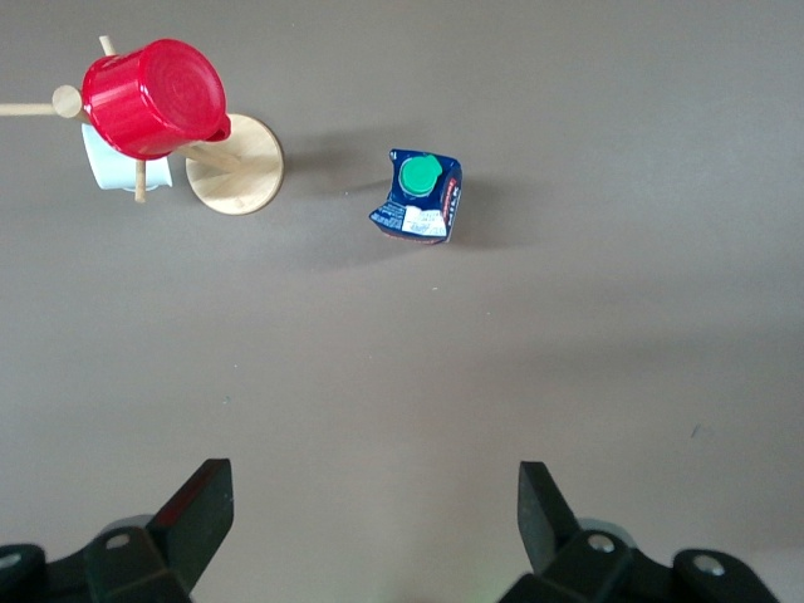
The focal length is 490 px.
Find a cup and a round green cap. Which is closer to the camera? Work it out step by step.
Cup: at (155, 99), depth ~ 32.0 cm
Round green cap: at (420, 172), depth ~ 41.5 cm
Compare the depths: 32.0 < 41.5
Closer: cup
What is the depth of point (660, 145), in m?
0.580
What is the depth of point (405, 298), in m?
0.624
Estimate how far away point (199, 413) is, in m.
0.663
